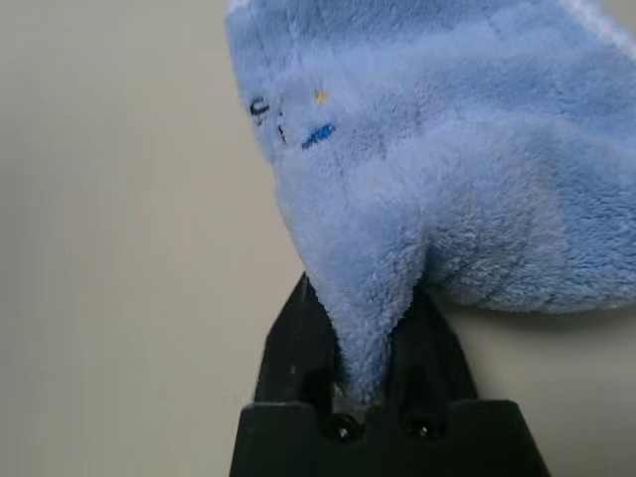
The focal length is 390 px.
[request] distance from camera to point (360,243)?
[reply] approximately 9.5 centimetres
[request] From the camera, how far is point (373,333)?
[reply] approximately 9.1 centimetres
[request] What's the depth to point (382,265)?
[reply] approximately 9.2 centimetres
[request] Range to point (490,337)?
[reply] approximately 11.2 centimetres
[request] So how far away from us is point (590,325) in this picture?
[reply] approximately 10.9 centimetres
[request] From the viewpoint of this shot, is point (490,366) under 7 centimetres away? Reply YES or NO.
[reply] NO
